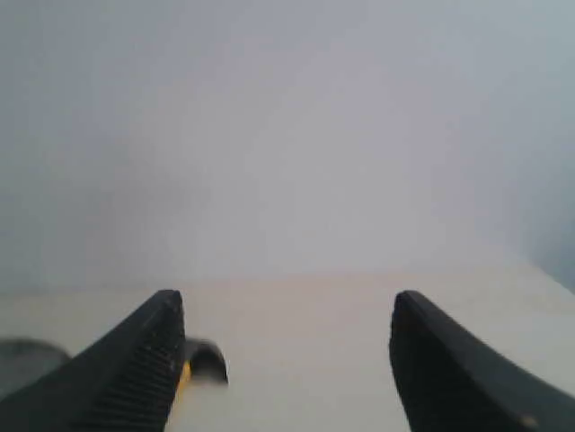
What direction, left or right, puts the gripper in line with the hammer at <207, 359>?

Left

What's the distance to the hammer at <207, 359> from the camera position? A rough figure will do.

500 millimeters

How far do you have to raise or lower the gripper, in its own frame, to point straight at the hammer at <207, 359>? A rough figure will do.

271 millimeters down

